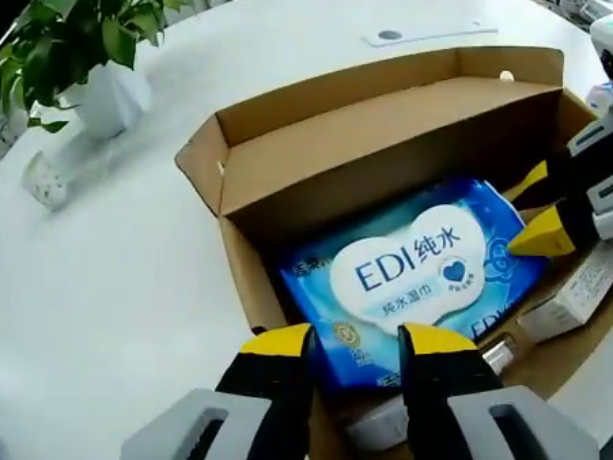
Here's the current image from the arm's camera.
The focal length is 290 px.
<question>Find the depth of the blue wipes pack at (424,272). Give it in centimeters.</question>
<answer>16.8cm from the camera.</answer>
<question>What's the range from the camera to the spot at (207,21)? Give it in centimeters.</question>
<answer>61.7cm from the camera.</answer>
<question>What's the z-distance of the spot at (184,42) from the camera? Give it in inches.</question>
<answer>Depth: 21.8in.</answer>
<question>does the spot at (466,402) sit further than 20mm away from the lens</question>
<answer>yes</answer>
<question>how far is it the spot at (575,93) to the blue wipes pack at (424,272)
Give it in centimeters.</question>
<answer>~42.0cm</answer>
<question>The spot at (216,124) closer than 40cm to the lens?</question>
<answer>yes</answer>
